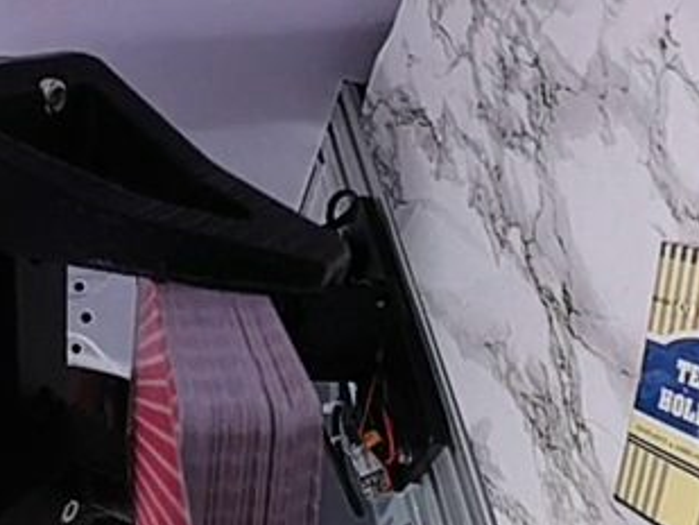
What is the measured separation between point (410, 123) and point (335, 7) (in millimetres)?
141

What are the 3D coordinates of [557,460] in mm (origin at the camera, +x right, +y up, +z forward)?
(88, -85, 318)

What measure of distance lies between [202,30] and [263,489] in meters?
0.53

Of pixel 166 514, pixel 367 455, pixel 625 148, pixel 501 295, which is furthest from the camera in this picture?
pixel 367 455

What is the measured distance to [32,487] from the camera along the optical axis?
15.8 centimetres

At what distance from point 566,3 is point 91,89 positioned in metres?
0.26

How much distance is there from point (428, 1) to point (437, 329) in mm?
207

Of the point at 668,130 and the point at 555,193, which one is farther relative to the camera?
the point at 555,193

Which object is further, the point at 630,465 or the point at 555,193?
the point at 555,193

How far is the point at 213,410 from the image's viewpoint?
81mm

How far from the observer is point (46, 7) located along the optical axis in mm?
517

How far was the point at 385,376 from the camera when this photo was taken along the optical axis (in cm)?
46.8

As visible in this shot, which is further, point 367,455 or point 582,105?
point 367,455

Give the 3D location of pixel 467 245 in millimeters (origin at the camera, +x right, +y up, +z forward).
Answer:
(62, 9, 409)

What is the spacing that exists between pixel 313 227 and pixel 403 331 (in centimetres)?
34.5

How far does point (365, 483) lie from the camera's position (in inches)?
17.53

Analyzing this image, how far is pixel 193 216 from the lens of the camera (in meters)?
0.11

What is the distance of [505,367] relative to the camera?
36.5 cm

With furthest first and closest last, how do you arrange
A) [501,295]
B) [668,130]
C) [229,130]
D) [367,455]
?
[229,130], [367,455], [501,295], [668,130]

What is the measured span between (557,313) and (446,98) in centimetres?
16.9

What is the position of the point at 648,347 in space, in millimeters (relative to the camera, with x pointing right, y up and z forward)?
(98, -29, 244)

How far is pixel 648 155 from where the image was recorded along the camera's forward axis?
277mm

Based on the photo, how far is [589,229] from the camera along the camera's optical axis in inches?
12.19
